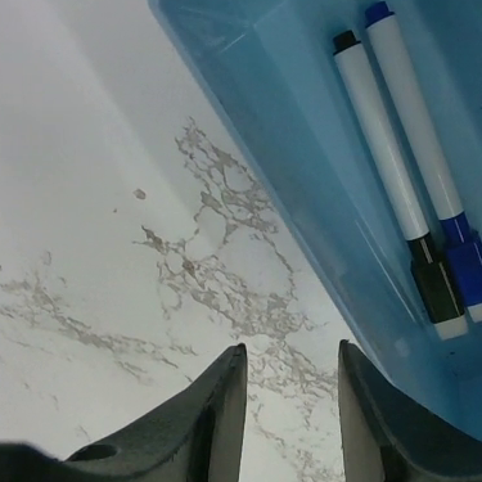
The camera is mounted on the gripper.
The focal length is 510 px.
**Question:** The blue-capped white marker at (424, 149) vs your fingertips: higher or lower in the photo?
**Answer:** higher

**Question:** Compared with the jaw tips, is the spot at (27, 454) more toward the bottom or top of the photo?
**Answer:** bottom

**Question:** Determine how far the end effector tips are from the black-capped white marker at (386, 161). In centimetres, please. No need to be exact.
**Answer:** 8 centimetres

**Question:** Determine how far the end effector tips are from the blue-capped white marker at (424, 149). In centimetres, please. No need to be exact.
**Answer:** 8 centimetres

